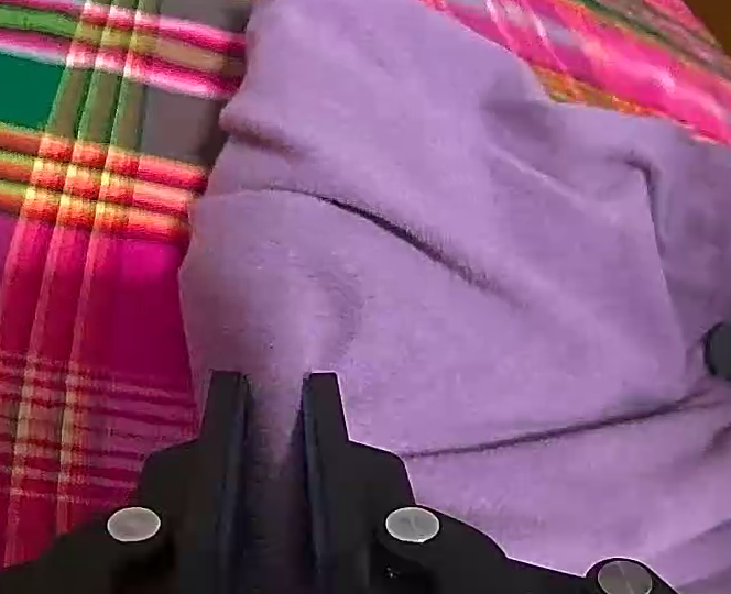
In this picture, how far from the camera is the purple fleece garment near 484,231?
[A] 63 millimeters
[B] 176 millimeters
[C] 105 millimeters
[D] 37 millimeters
B
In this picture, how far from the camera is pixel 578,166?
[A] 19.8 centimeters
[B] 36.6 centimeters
A
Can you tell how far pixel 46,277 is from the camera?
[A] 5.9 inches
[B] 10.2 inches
A
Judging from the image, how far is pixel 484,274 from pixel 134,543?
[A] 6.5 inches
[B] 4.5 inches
B
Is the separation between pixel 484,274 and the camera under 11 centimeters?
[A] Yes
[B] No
B
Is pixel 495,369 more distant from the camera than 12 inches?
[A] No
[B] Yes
A
